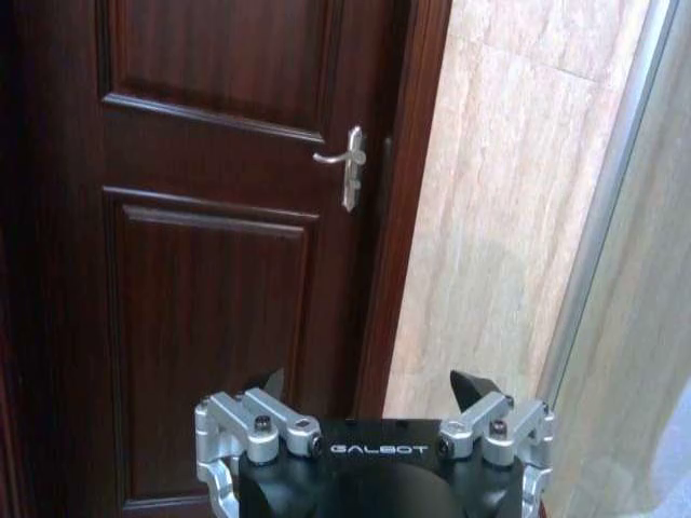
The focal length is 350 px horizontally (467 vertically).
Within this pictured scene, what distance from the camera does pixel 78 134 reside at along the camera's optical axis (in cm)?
70.5

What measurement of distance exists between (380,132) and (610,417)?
39.46 inches

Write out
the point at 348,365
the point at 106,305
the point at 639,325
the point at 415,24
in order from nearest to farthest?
the point at 415,24 < the point at 106,305 < the point at 348,365 < the point at 639,325

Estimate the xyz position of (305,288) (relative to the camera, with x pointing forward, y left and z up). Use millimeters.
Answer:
(911, 119, -52)

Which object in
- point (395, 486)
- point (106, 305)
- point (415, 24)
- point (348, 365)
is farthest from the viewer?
point (348, 365)

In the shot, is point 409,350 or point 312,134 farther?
point 409,350

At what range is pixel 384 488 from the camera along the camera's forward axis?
12.1 centimetres

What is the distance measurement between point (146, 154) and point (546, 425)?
81.8 cm

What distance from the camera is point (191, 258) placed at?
82.2 centimetres

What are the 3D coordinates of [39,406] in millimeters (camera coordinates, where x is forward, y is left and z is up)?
(791, 702, -245)

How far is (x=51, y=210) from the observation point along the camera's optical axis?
72.8 centimetres

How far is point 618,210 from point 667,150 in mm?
192

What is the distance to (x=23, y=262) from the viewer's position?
0.700 metres

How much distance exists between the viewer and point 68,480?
905 millimetres

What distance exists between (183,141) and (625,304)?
1.253m

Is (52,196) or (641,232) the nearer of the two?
(52,196)

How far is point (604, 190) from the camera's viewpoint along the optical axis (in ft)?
3.021

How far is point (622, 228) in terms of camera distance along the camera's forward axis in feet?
3.218

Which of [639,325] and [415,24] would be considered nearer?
[415,24]

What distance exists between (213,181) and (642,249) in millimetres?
1176

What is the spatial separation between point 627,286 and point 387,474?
121.6cm

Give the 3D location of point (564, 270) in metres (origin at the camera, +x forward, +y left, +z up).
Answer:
(0.976, -0.591, -0.018)

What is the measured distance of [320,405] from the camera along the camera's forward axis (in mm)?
1023
